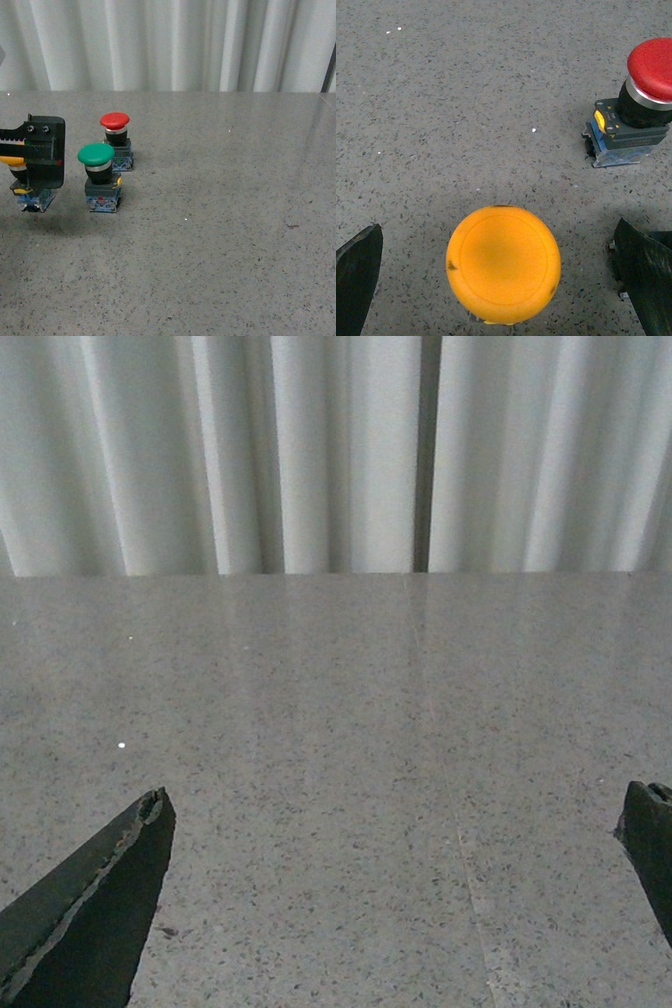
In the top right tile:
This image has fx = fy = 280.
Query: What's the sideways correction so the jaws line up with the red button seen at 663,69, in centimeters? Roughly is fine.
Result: Right: 8 cm.
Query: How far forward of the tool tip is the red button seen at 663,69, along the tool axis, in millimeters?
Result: 57 mm.
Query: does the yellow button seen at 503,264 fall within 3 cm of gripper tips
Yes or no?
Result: Yes.
